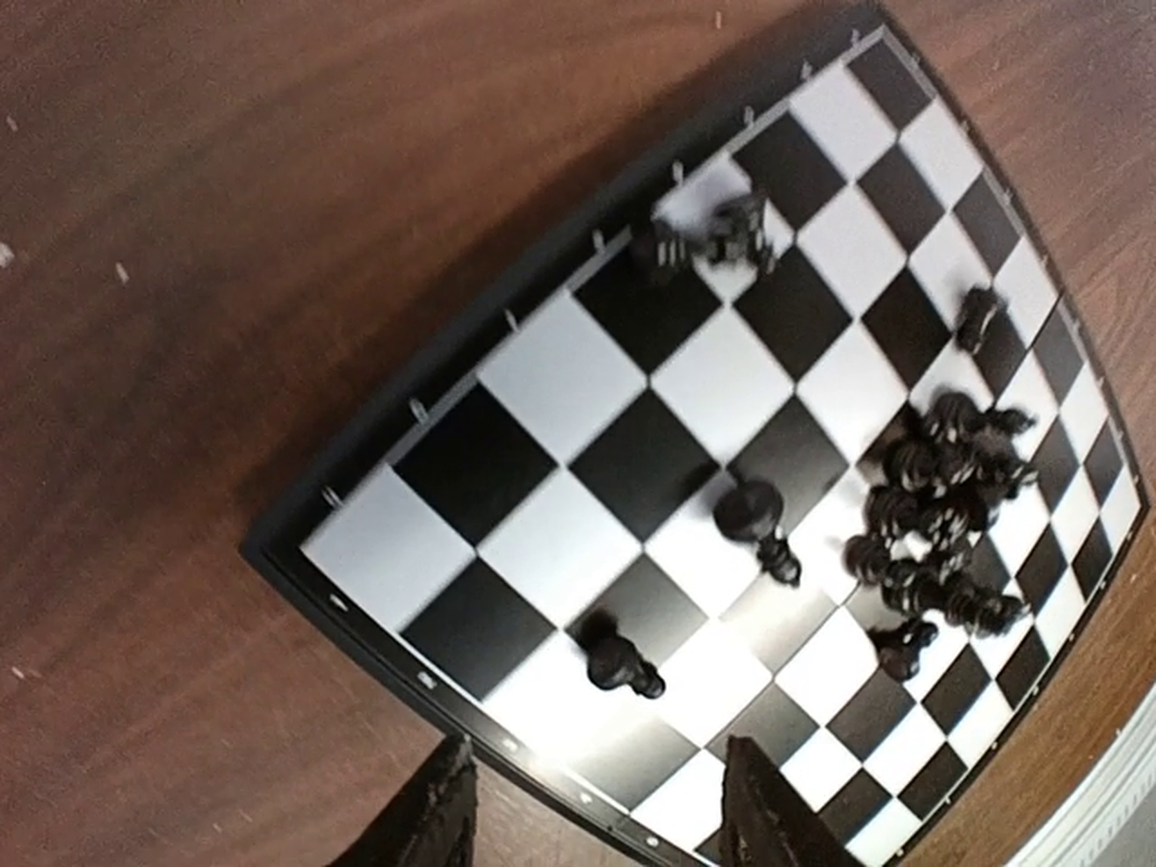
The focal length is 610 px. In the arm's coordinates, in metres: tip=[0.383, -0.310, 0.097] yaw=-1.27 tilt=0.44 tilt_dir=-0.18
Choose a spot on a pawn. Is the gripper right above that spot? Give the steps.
Pawn: pixel (616, 663)
Where the gripper would land: (546, 637)
Gap right in the image ~ 0.019 m
Gap up in the image ~ -0.008 m
Image right, in the arm's axes = (cos(yaw), sin(yaw)) = (cos(-1.27), sin(-1.27)) = (0.296, -0.955)
Image up, in the arm's axes = (-sin(yaw), cos(yaw)) = (0.955, 0.296)
Move = gap right * image right + gap up * image up = 0.019 * (0.296, -0.955) + (-0.008) * (0.955, 0.296) = (-0.002, -0.021) m
New position = tip + move = (0.383, -0.310) + (-0.002, -0.021) = (0.381, -0.331) m
Length of the move = sqrt((-0.002)**2 + (-0.021)**2) = 0.021 m
Lined up (within 0.02 m)? 0.021 >= 0.02, so no
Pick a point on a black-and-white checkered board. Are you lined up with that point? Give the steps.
Black-and-white checkered board: pixel (548, 497)
Where the gripper would land: (546, 637)
Gap right in the image ~ 0.000 m
Gap up in the image ~ 0.039 m
Image right, in the arm's axes = (cos(yaw), sin(yaw)) = (cos(-1.27), sin(-1.27)) = (0.296, -0.955)
Image up, in the arm's axes = (-sin(yaw), cos(yaw)) = (0.955, 0.296)
Move = gap right * image right + gap up * image up = 0.000 * (0.296, -0.955) + 0.039 * (0.955, 0.296) = (0.037, 0.012) m
New position = tip + move = (0.383, -0.310) + (0.037, 0.012) = (0.420, -0.298) m
Length of the move = sqrt(0.037**2 + 0.012**2) = 0.039 m
Lined up (within 0.02 m)? 0.039 >= 0.02, so no
